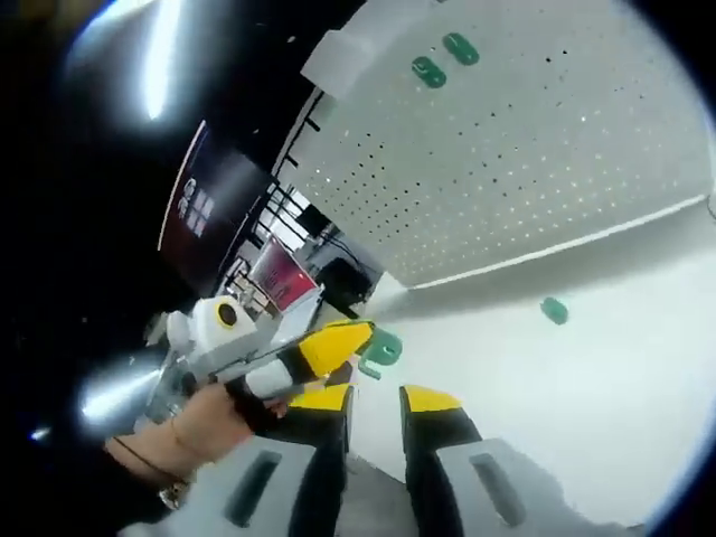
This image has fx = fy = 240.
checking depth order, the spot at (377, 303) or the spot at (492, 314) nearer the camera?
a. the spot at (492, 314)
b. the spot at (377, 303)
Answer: a. the spot at (492, 314)
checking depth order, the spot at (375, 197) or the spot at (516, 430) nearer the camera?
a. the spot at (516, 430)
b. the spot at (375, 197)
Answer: a. the spot at (516, 430)
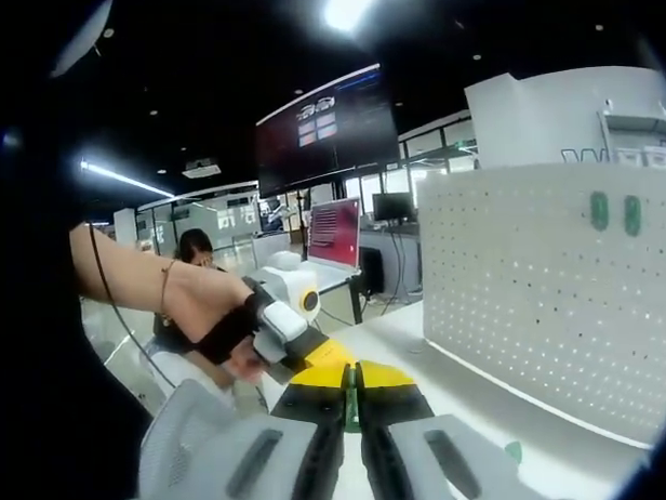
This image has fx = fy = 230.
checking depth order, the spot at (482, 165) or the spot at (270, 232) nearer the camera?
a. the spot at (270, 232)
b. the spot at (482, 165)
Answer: b. the spot at (482, 165)
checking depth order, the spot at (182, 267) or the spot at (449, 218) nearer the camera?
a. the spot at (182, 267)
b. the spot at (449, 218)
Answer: a. the spot at (182, 267)
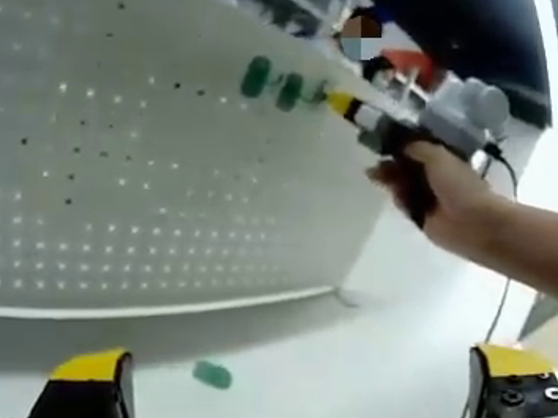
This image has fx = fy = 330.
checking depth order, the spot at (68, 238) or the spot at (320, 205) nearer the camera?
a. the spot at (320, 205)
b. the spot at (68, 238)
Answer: b. the spot at (68, 238)
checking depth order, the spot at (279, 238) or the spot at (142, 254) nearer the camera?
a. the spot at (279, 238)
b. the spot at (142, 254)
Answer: b. the spot at (142, 254)
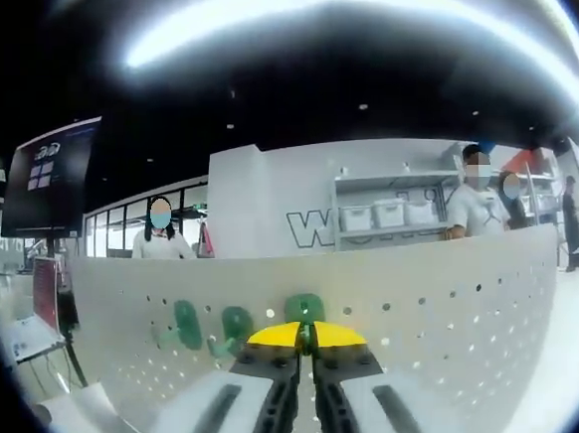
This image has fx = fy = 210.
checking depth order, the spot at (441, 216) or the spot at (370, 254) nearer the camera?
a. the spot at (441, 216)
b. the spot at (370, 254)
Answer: b. the spot at (370, 254)
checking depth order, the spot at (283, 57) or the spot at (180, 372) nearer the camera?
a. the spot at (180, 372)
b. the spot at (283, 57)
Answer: a. the spot at (180, 372)
